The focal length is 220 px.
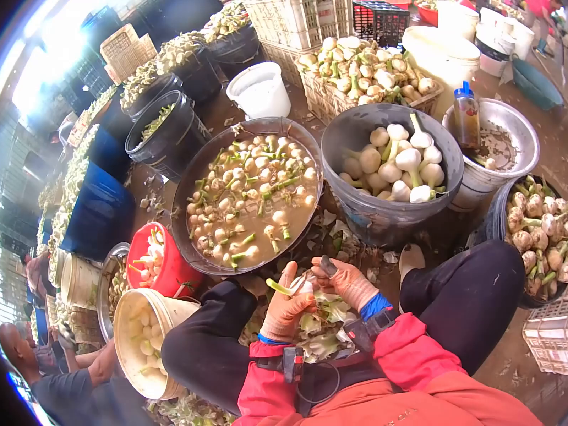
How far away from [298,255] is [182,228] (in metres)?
0.465

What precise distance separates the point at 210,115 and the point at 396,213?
1397 millimetres

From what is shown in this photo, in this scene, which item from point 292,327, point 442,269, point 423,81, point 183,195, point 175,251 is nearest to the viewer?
point 442,269

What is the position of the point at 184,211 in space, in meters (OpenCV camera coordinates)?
(-0.413, -0.008, 0.845)

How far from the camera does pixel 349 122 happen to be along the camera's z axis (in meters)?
0.517

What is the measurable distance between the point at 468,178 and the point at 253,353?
2.218 feet

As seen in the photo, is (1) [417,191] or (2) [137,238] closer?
(1) [417,191]

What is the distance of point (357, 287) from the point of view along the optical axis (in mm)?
374

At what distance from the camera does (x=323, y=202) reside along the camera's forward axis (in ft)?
2.498

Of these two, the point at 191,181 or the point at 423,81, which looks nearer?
the point at 423,81

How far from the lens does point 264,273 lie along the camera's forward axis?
29.74 inches

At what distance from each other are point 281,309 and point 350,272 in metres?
0.146

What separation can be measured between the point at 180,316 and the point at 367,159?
618mm

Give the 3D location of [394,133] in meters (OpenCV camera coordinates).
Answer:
(0.274, -0.205, 0.480)

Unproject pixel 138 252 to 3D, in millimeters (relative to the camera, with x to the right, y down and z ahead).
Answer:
(-624, 158, 777)

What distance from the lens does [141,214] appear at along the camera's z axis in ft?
4.000

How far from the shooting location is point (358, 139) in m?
0.563

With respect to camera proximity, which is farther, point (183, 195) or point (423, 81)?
point (183, 195)

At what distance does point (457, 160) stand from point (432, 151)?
7.4 cm

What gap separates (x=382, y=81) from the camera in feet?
1.781

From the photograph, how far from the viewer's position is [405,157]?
447 millimetres

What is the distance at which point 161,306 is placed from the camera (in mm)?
444

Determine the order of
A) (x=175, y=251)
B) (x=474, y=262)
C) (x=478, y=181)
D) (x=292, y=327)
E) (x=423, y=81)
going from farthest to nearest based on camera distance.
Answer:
(x=175, y=251)
(x=423, y=81)
(x=478, y=181)
(x=292, y=327)
(x=474, y=262)
